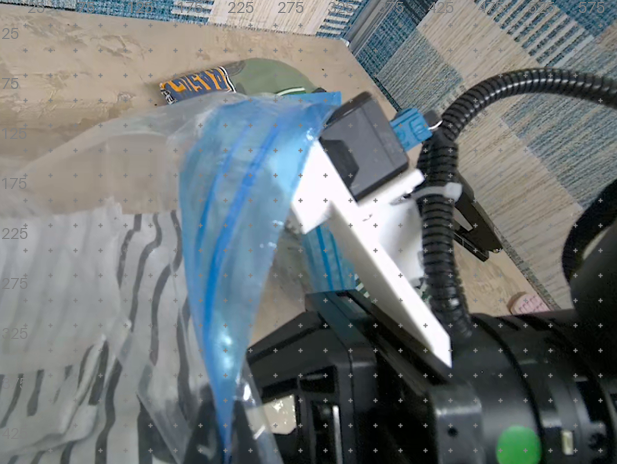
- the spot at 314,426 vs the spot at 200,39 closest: the spot at 314,426
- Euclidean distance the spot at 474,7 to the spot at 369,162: 67.0 centimetres
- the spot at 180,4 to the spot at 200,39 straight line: 5.8 centimetres
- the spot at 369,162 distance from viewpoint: 13.9 centimetres
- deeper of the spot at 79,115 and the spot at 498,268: the spot at 498,268
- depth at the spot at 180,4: 51.8 centimetres
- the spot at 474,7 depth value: 67.6 centimetres
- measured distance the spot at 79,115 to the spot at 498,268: 59.4 centimetres
